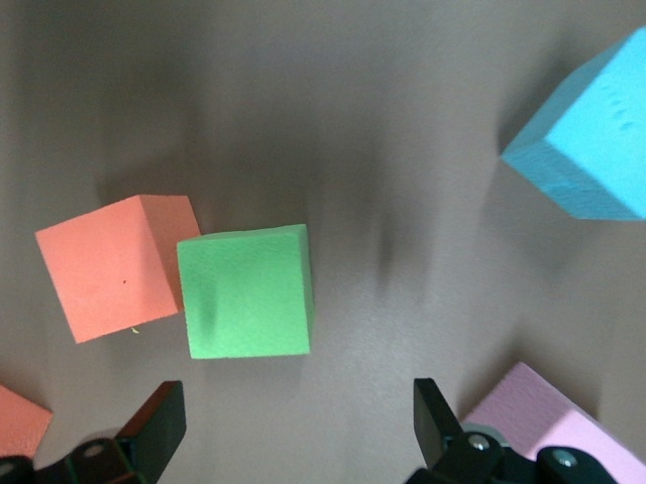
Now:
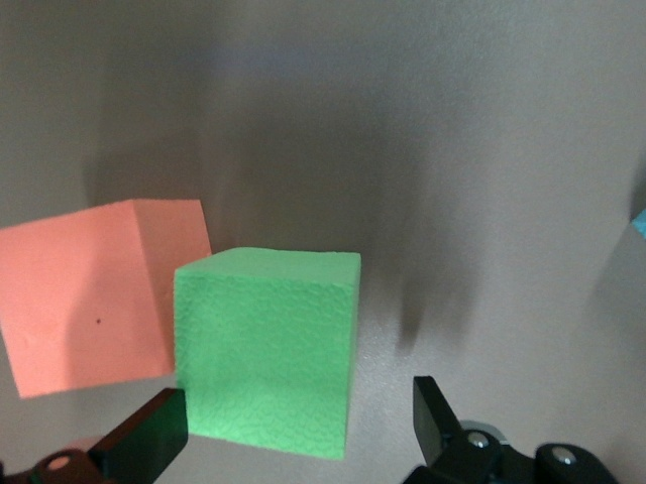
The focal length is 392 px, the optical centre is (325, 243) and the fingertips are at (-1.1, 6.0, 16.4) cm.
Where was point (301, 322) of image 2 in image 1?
[268, 264]
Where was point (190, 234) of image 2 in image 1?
[182, 219]
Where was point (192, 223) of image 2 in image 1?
[183, 211]
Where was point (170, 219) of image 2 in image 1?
[166, 208]
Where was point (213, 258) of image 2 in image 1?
[202, 236]
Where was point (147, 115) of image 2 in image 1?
[139, 138]
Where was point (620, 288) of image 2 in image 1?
[500, 208]
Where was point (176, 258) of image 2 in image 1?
[174, 235]
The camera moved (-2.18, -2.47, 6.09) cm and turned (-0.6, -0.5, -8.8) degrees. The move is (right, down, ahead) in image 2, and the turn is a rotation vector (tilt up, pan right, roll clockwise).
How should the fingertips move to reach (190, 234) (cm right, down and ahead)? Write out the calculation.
Match in image 1: (182, 219)
Lens distortion: small
Corrected for the turn = (182, 219) rotated by (0.6, 0.5, 8.8) degrees = (191, 194)
Shift in y = 194 − 234 = -40 px
Pixels from centre = 194 − 243 = -49 px
Depth = (focal length × move down − pixels from centre × move ahead) ÷ shift = (392 × (-2.47) − (-49) × 6.09) ÷ (-40) = (-968.24 − (-298.41)) ÷ (-40) = -669.83 ÷ (-40) = 16.7 cm
Right of the camera = (x − centre x) × depth ÷ focal length = (190 − 325) × 16.7 ÷ 392 = -5.8 cm
Down from the camera = (y − centre y) × depth ÷ focal length = (234 − 243) × 16.7 ÷ 392 = -0.4 cm
From the fingertips = (right, down, depth) − fingertips = (-5.8, -0.4, 16.7) − (-1.1, 6.0, 16.4) = (-4.7, -6.4, 0.3) cm
Would the fingertips close on that exact spot? no
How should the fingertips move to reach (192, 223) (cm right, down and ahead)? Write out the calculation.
Match in image 1: (183, 211)
Lens distortion: small
Corrected for the turn = (183, 211) rotated by (0.6, 0.5, 8.8) degrees = (194, 186)
Shift in y = 186 − 223 = -37 px
Pixels from centre = 186 − 243 = -57 px
Depth = (focal length × move down − pixels from centre × move ahead) ÷ shift = (392 × (-2.47) − (-57) × 6.09) ÷ (-37) = (-968.24 − (-347.13)) ÷ (-37) = -621.11 ÷ (-37) = 16.8 cm
Right of the camera = (x − centre x) × depth ÷ focal length = (192 − 325) × 16.8 ÷ 392 = -5.7 cm
Down from the camera = (y − centre y) × depth ÷ focal length = (223 − 243) × 16.8 ÷ 392 = -0.9 cm
From the fingertips = (right, down, depth) − fingertips = (-5.7, -0.9, 16.8) − (-1.1, 6.0, 16.4) = (-4.6, -6.9, 0.4) cm
Would the fingertips close on that exact spot? no
